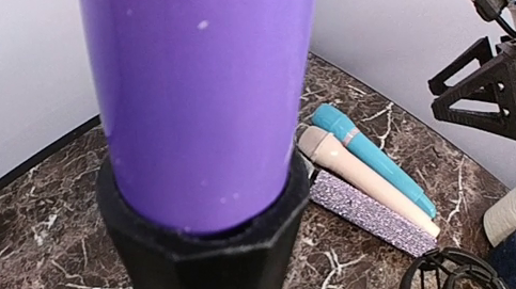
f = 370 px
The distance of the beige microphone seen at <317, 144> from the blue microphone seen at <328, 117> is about 7.1 cm.
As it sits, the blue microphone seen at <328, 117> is 4.0 cm tall.
